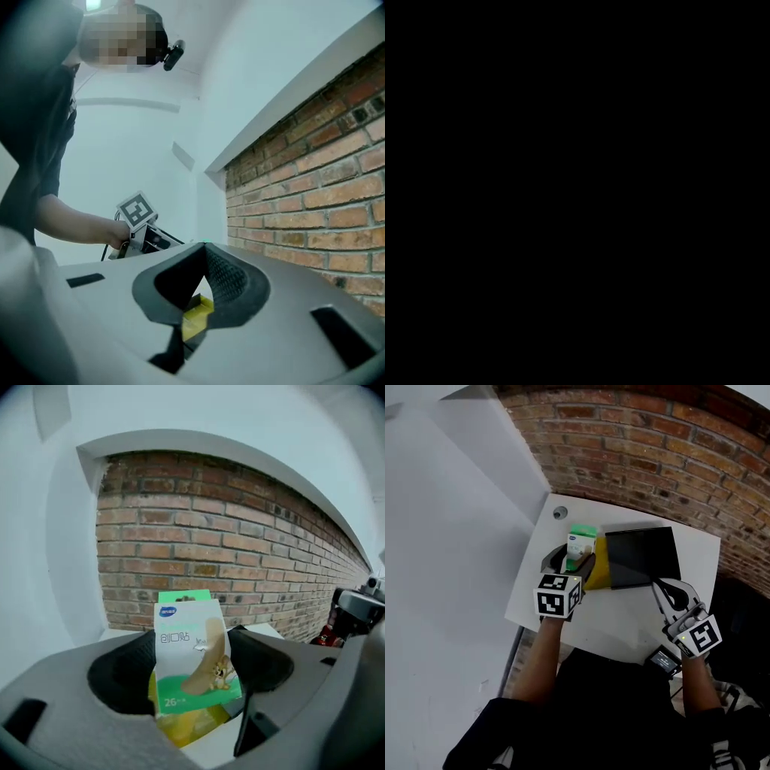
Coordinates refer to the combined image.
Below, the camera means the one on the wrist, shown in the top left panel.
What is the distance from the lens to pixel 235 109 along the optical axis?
0.398 m

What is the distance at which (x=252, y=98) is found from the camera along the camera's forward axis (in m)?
0.291

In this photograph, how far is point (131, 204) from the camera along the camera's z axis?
0.230 metres

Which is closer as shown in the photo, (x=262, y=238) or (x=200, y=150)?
(x=262, y=238)

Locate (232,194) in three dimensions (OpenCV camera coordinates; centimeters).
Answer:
(24.8, 1.2, 66.5)

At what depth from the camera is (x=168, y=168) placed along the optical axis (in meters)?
0.883

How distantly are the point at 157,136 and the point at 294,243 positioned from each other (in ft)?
3.724

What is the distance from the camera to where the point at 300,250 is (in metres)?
0.239

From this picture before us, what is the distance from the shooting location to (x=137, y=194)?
0.240 meters

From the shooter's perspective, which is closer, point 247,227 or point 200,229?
point 247,227

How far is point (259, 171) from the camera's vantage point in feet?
1.486

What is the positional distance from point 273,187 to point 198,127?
2.486 feet

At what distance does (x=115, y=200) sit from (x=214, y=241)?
2.363 ft

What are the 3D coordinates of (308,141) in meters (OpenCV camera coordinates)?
(0.364, -0.163, 0.230)

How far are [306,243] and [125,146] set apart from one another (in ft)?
3.932

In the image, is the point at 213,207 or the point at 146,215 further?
the point at 213,207

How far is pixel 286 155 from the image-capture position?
31.8cm
